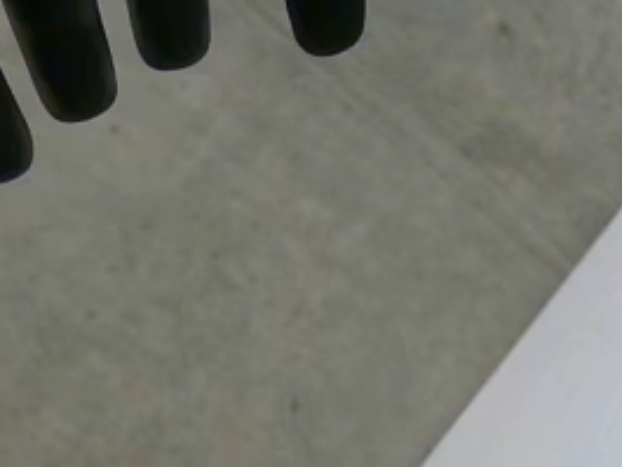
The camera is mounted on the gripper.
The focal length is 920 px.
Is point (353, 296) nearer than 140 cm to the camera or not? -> Yes
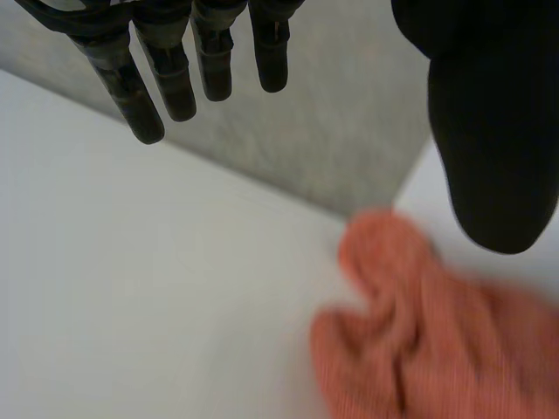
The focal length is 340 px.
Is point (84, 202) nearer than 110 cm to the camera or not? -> Yes
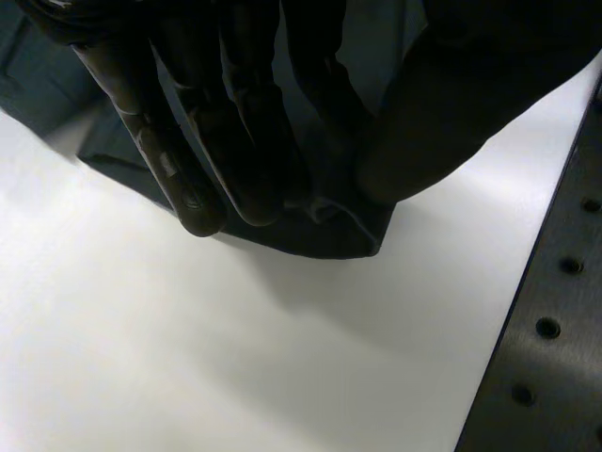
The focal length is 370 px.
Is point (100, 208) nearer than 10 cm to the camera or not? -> No
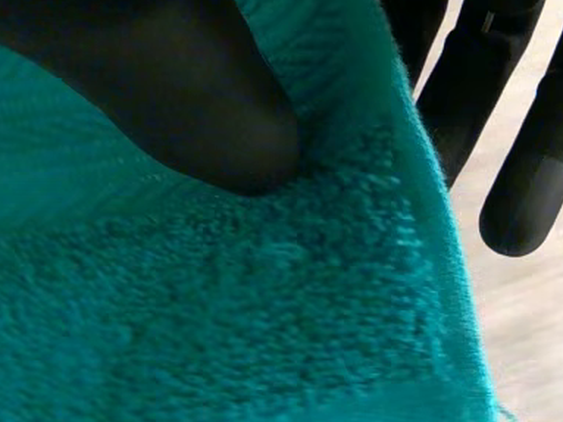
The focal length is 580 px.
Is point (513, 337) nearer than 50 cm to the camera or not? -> No
